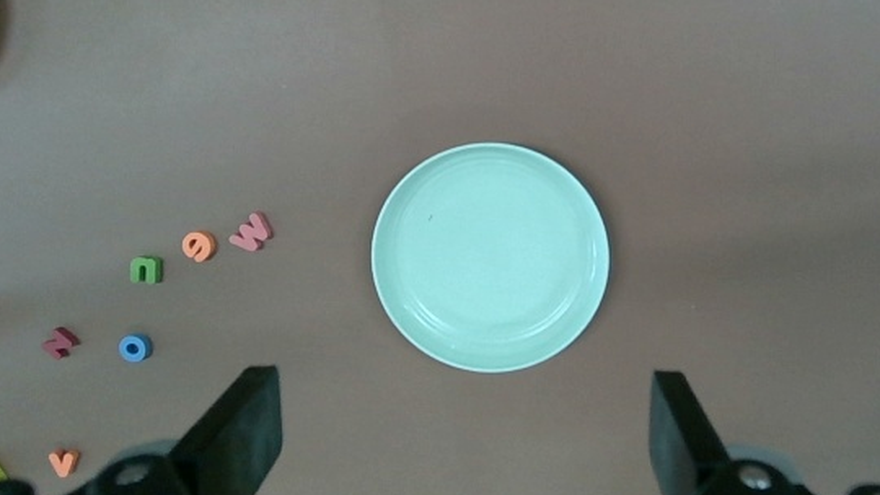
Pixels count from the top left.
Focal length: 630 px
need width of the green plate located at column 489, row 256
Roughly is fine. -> 8 inches
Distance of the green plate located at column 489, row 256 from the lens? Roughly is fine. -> 22 inches
